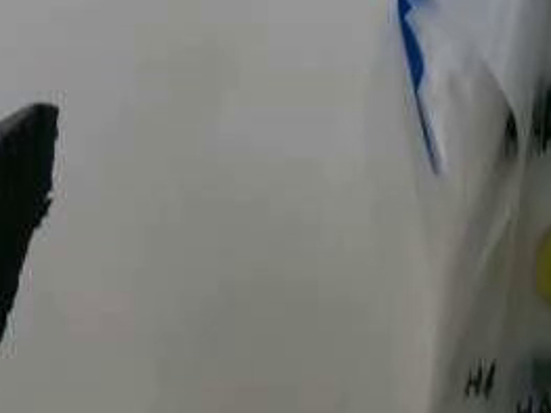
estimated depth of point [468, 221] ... 0.390 meters
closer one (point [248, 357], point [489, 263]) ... point [489, 263]
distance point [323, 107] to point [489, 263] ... 0.129 meters
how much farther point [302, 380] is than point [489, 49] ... 0.105 meters
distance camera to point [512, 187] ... 0.381 meters
